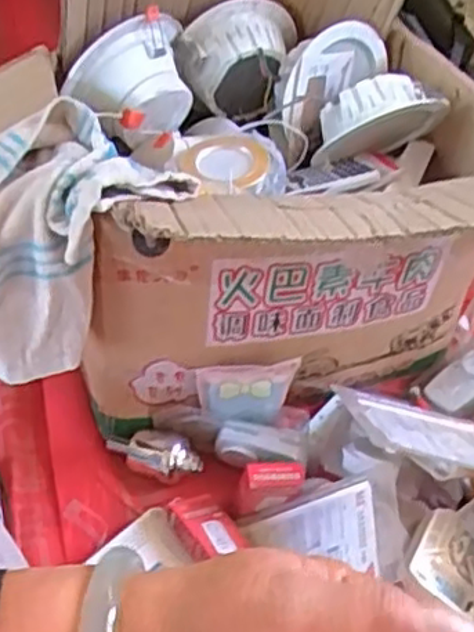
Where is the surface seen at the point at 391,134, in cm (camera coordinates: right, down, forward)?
(19.0, -22.2, 98.5)

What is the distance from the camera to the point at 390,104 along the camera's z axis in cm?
89.9

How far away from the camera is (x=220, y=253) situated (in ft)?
2.50

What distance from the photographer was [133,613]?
0.29 m

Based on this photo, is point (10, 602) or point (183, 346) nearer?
point (10, 602)

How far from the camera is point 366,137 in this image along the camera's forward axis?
3.209 ft

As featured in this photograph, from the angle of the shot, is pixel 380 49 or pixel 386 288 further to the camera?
pixel 380 49

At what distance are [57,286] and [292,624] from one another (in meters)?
0.50

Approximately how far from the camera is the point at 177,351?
2.820 feet

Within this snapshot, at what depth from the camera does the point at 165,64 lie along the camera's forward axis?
0.92 metres

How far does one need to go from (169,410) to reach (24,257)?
11.14 inches

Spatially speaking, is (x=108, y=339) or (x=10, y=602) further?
(x=108, y=339)

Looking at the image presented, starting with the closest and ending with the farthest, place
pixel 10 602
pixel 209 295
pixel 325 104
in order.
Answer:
pixel 10 602 → pixel 209 295 → pixel 325 104

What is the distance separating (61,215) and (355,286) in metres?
0.32

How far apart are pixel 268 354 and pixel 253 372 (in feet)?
0.10

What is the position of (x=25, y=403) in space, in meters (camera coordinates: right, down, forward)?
(-0.258, 0.106, 0.975)

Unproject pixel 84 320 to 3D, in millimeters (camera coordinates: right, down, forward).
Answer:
(-143, 4, 750)

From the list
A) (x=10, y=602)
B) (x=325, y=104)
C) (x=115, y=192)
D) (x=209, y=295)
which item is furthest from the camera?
(x=325, y=104)

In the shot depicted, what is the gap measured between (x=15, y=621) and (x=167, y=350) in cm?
57.2

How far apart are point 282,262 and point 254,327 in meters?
0.09

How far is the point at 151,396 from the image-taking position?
90.7cm

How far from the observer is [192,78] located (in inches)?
37.89

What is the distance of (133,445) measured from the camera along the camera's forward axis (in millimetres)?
924
